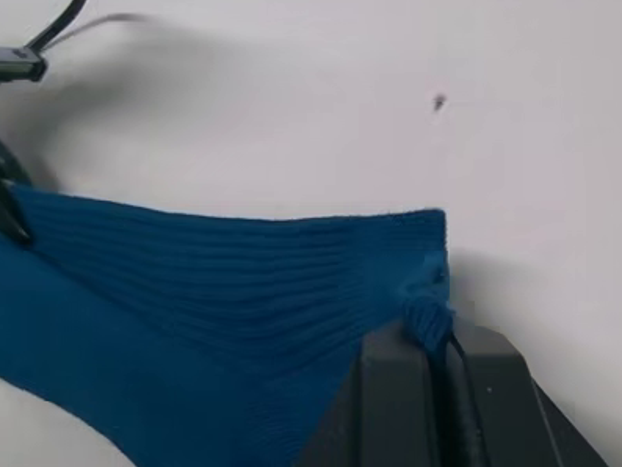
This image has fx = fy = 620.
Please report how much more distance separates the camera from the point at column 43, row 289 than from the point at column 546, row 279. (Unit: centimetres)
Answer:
6 cm.
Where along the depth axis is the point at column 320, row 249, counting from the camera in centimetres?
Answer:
14 cm.
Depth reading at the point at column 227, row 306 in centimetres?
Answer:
15 cm.
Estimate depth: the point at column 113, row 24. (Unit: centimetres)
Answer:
31 cm.
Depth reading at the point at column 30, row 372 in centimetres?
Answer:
18 cm.
